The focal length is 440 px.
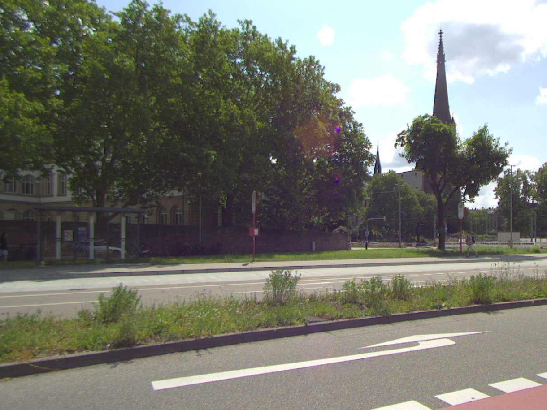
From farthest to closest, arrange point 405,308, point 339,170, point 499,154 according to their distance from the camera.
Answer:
point 339,170, point 499,154, point 405,308

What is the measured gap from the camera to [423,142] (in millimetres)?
35111

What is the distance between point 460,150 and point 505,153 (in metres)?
3.41

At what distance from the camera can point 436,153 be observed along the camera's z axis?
112ft

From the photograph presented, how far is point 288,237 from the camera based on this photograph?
46424 mm

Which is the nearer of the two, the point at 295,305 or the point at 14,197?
the point at 295,305

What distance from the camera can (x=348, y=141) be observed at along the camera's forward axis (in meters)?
48.6

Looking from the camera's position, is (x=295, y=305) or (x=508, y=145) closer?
(x=295, y=305)

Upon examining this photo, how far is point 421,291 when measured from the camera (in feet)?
27.7

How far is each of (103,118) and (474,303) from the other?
72.0 feet

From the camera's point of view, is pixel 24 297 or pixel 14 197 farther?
pixel 14 197

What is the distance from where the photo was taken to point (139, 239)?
3279 centimetres

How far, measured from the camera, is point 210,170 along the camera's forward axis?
30.2m

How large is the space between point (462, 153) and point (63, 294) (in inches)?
1195

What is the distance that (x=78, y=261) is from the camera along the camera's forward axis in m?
22.1

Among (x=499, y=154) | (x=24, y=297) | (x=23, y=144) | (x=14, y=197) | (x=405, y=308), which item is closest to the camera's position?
(x=405, y=308)

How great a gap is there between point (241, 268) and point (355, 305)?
42.3 feet

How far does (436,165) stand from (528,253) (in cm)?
1000

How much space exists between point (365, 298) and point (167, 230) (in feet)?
93.4

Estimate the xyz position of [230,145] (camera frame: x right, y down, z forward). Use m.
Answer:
(-3.12, -4.26, 34.15)

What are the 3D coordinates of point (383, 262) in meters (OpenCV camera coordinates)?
(5.79, 2.91, 22.64)

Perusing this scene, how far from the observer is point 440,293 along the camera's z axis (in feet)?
28.5

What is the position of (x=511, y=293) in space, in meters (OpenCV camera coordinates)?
(5.18, 1.84, 8.96)
